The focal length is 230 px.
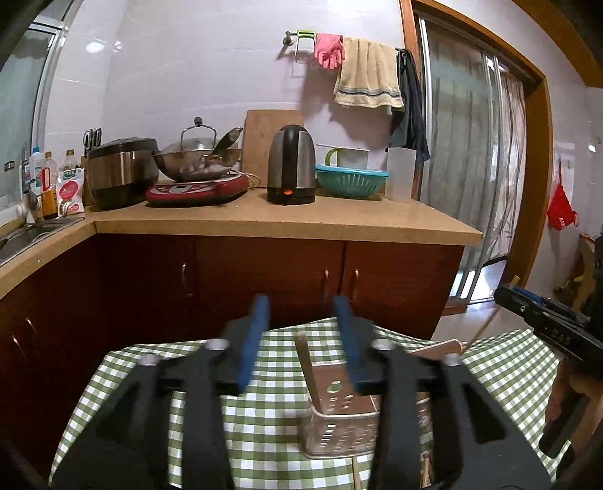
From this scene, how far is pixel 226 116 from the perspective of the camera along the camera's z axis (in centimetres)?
91.0

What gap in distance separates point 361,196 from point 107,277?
0.926 meters

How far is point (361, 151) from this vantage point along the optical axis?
0.812 m

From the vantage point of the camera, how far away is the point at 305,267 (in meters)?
0.550

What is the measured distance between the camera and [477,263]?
1.367 m

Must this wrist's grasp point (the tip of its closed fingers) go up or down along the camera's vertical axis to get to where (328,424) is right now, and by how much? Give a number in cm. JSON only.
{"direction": "down", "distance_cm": 11.9}

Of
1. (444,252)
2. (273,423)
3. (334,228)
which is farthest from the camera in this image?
(444,252)

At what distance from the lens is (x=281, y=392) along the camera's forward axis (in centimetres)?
30.3

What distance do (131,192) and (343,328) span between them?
0.821 metres

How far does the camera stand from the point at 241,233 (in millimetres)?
501

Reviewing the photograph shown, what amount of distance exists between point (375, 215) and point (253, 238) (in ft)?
1.065

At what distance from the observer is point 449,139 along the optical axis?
1.194m

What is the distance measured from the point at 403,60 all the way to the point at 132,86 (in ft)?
4.596

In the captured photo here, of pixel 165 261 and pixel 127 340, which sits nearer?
pixel 165 261

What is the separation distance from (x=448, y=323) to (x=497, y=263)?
37.74 inches

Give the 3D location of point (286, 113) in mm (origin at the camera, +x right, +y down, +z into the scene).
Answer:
(-62, -565, 901)

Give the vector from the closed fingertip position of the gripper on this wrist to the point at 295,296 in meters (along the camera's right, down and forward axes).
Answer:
(-0.014, 0.101, 0.450)

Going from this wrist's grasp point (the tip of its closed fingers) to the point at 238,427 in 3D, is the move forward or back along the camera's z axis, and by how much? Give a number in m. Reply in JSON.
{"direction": "forward", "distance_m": 0.105}

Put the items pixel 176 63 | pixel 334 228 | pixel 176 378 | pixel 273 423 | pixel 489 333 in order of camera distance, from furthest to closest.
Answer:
pixel 489 333, pixel 176 63, pixel 334 228, pixel 273 423, pixel 176 378

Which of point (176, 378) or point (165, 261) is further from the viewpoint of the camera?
point (165, 261)

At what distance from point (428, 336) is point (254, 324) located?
78.1 cm

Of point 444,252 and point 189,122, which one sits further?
point 189,122

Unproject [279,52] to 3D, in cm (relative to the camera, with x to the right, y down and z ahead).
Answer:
(-9.9, -88.5, 80.6)

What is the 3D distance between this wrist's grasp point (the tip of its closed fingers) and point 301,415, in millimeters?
249

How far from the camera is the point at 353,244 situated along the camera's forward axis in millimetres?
533

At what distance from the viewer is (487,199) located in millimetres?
1221

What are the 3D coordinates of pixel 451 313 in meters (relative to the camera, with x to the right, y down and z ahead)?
(1.126, 0.528, 1.423)
